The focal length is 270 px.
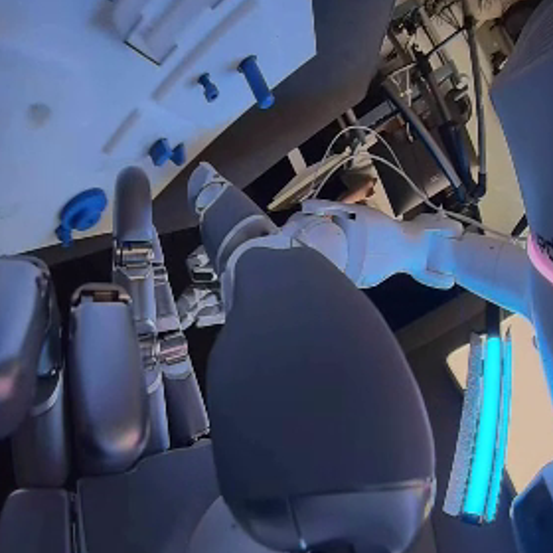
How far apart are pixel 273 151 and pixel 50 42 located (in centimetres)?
54.7

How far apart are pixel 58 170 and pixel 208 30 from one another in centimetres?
16.4

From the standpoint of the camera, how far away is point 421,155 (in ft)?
4.484

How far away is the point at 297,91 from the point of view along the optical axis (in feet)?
1.273

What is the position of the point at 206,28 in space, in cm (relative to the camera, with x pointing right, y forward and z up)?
(-4.6, 16.9, 15.6)

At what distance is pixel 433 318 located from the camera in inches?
108.91

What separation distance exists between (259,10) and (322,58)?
18.1 cm

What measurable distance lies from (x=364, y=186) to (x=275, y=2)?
5.398 feet

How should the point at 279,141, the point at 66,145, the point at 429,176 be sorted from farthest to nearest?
the point at 429,176
the point at 279,141
the point at 66,145

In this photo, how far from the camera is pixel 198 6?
128 mm

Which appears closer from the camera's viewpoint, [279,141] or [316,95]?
[316,95]

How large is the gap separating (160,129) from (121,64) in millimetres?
97

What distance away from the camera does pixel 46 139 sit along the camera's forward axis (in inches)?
5.46

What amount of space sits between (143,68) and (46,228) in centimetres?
19.7

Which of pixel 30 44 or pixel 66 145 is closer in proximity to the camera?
pixel 30 44

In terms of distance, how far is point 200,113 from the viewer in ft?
0.864

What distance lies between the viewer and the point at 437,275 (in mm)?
480

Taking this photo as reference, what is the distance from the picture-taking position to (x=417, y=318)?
9.716 feet

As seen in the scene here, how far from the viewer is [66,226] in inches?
9.34

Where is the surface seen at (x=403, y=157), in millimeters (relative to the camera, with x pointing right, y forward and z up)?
(747, 1419, 537)

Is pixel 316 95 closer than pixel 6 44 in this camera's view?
No

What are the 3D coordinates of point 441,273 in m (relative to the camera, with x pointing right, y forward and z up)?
(0.322, 0.477, 0.007)

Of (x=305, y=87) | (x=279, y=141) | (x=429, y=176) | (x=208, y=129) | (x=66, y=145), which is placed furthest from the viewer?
(x=429, y=176)
